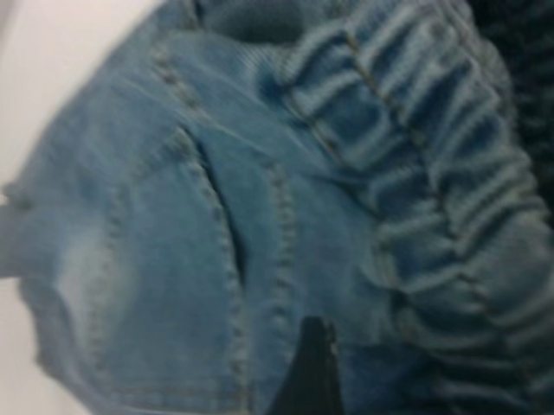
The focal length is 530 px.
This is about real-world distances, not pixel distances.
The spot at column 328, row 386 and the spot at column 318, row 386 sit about 0.2 cm from each other.
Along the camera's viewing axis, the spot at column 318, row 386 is 9.3 cm out.
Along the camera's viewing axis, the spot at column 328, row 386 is 9.4 cm out.
